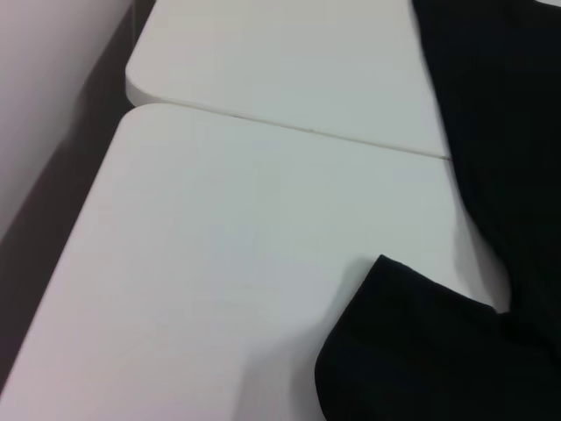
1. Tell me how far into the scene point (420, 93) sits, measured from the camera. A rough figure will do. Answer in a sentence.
Its depth is about 17 in.
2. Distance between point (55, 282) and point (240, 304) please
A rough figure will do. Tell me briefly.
Around 3 in.
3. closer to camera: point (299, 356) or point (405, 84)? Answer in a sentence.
I'd say point (299, 356).
